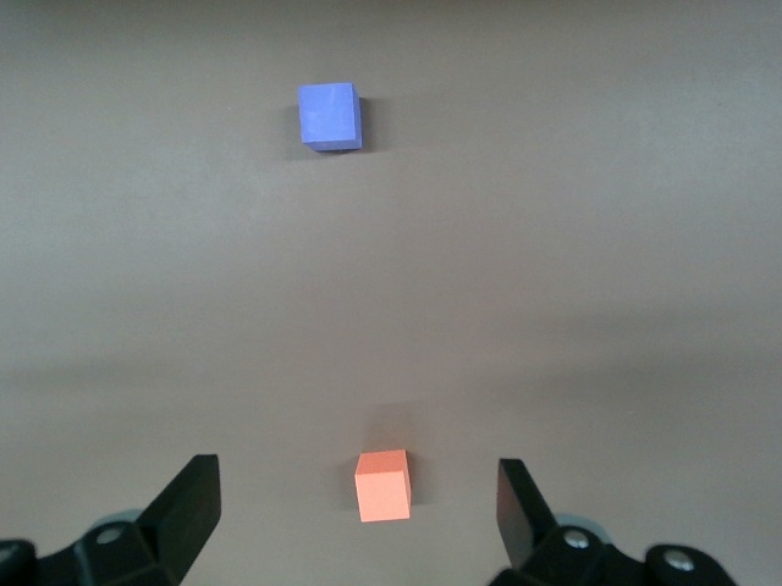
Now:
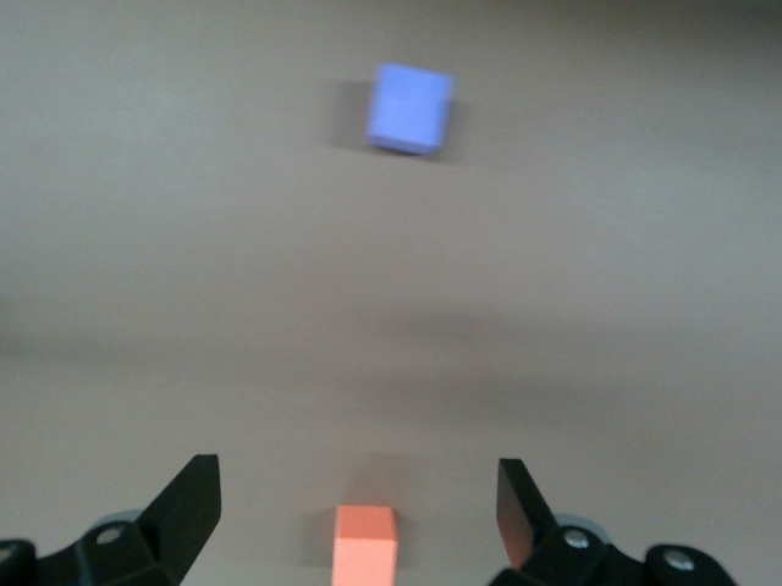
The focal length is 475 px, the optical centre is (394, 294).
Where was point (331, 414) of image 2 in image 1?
[336, 377]
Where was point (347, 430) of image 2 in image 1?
[352, 388]
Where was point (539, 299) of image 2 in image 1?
[490, 246]
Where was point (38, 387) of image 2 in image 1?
[117, 391]
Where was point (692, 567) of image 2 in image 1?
on the gripper
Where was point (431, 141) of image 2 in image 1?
[354, 136]
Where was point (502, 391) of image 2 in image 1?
[477, 333]
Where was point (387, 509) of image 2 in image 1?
[402, 452]
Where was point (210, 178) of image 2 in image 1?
[203, 207]
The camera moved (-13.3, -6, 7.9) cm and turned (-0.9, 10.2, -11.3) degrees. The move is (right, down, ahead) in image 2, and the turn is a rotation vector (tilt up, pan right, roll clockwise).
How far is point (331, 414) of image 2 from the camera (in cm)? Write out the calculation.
In image 1: (336, 377)
Lens distortion: small
Corrected for the turn = (336, 377) rotated by (0.9, -10.2, 11.3) degrees = (233, 351)
Parallax in x = 233 - 331 = -98 px
Pixels from centre = 233 - 394 = -161 px
Depth = (focal length * move right - pixels from centre * move ahead) / parallax = (475 * (-13.3) - (-161) * 7.9) / (-98) = (-6317.5 - (-1271.9)) / (-98) = -5045.6 / (-98) = 51.5 cm
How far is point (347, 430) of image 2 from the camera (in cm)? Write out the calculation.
In image 1: (352, 388)
Lens distortion: small
Corrected for the turn = (352, 388) rotated by (0.9, -10.2, 11.3) degrees = (248, 365)
Parallax in x = 248 - 347 = -99 px
Pixels from centre = 248 - 394 = -146 px
Depth = (focal length * move right - pixels from centre * move ahead) / parallax = (475 * (-13.3) - (-146) * 7.9) / (-99) = (-6317.5 - (-1153.4)) / (-99) = -5164.1 / (-99) = 52.2 cm
